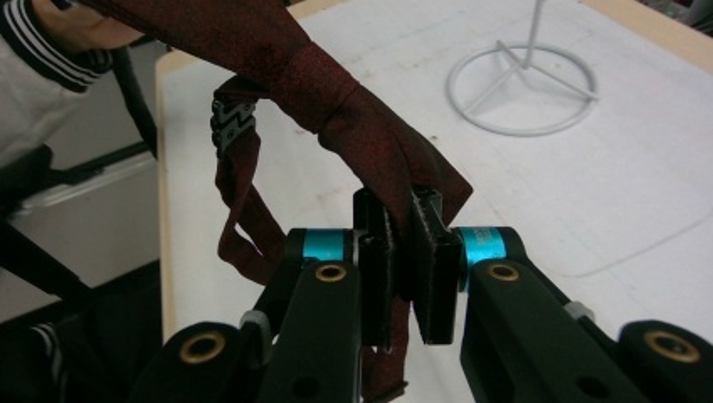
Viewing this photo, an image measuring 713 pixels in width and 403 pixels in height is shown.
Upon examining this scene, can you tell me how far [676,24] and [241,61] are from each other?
0.502 meters

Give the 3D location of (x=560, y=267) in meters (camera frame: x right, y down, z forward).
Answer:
(0.142, 0.047, 0.252)

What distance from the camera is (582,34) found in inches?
15.31

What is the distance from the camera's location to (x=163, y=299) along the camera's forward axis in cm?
30.3

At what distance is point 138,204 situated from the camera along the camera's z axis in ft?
4.180

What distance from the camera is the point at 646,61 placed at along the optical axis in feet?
1.146

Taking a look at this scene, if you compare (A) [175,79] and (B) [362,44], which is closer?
(B) [362,44]

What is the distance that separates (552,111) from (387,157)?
306 millimetres

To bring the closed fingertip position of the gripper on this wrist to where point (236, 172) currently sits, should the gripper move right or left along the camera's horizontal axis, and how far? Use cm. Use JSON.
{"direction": "left", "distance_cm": 5.5}

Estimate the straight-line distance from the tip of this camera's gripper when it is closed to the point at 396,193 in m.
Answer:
0.022

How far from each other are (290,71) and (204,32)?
2.1 centimetres

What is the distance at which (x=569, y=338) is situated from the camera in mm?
53

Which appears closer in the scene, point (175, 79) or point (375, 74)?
point (375, 74)

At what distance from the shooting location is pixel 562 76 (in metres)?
0.359

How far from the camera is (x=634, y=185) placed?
0.277 metres

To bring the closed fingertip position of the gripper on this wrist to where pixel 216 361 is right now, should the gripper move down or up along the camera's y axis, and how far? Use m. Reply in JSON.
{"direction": "down", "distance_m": 0.016}

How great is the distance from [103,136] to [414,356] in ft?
5.619

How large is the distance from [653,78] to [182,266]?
1.506 feet

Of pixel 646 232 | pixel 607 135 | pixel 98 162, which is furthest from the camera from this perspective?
pixel 98 162

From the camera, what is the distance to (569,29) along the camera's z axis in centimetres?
39.8

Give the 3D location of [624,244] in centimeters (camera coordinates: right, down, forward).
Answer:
(18.7, 3.0, 25.3)

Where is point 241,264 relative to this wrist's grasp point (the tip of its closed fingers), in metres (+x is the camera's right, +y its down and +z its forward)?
(-0.067, 0.026, 0.072)

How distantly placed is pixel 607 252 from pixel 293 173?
0.858 ft

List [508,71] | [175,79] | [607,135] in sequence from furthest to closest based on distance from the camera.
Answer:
[175,79] → [508,71] → [607,135]

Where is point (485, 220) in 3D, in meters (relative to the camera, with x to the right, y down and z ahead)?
(0.100, 0.016, 0.284)

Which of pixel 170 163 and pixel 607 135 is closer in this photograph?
pixel 607 135

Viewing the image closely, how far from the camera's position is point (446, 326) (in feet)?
0.275
